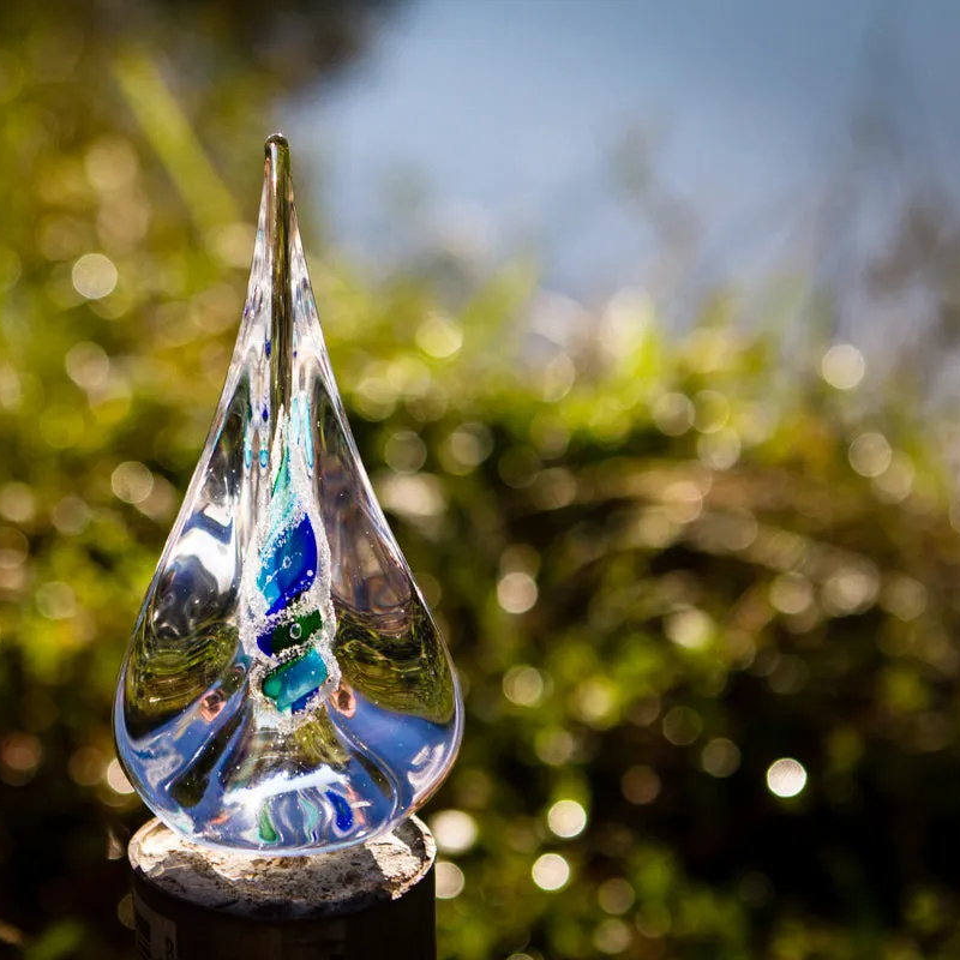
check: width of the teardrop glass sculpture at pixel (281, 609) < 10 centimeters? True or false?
true
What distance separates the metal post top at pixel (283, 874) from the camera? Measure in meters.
I'd say 0.421 meters.
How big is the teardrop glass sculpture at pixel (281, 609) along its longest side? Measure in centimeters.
Roughly 14.2 centimeters at its longest.
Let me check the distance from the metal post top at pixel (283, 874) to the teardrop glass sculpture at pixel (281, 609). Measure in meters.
I'd say 0.053 meters.
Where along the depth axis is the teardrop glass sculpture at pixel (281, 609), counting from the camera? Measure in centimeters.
I'd say 41.6 centimeters.
